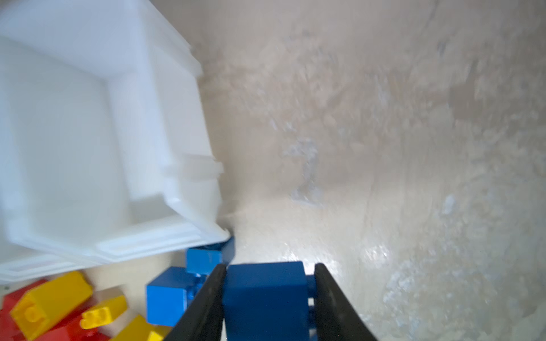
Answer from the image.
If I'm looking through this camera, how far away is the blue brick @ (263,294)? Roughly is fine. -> Somewhere near 8 cm.
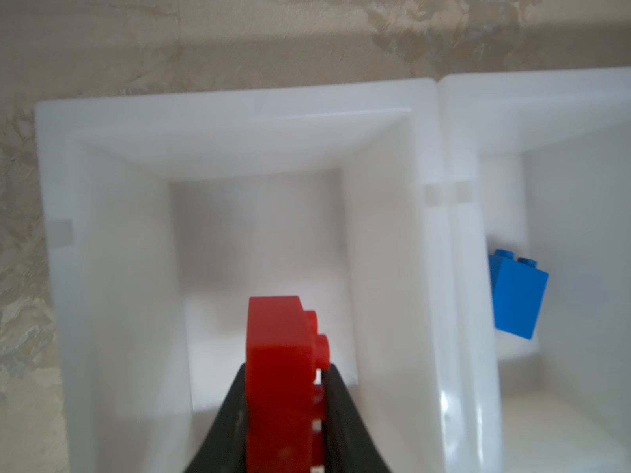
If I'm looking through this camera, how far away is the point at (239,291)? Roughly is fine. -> Somewhere near 15 cm.
